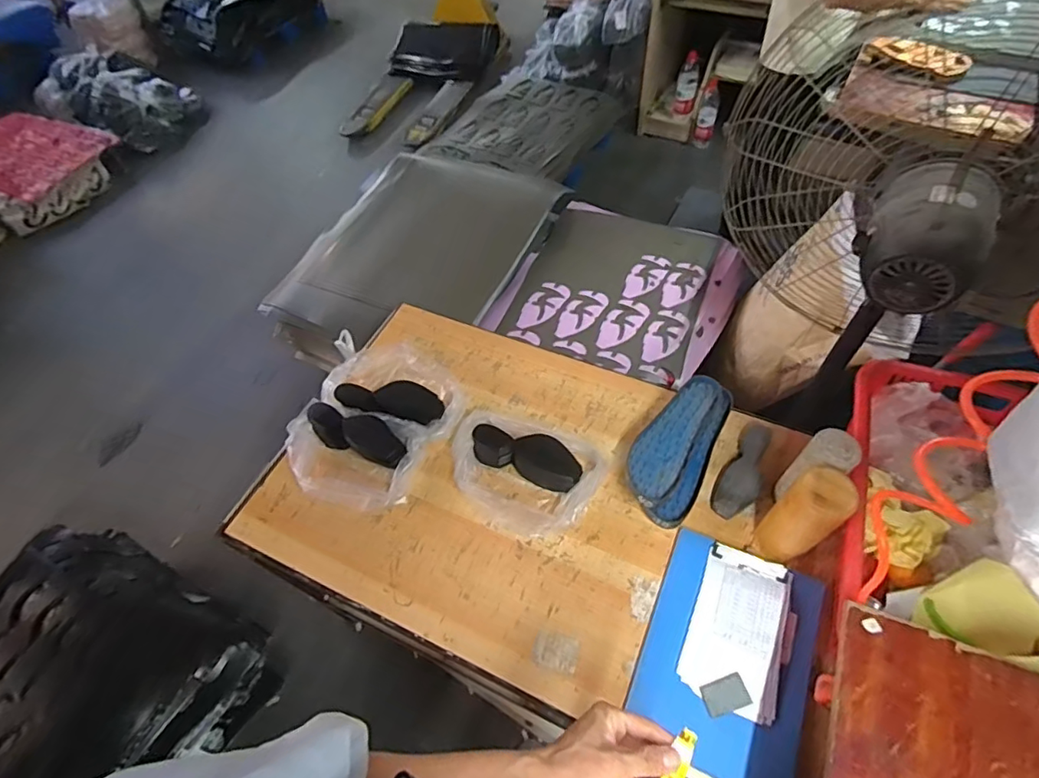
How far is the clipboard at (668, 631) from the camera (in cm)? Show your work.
Edge pixels: (790, 571), (726, 777)
Real span ≈ 32.1 cm
Span in the image = √((790 - 726)² + (777 - 571)²) = 216 px
Focal length ≈ 540 px
Depth = focal length × real span / span in the image = 540 × 32.1 / 216 = 80.2 cm
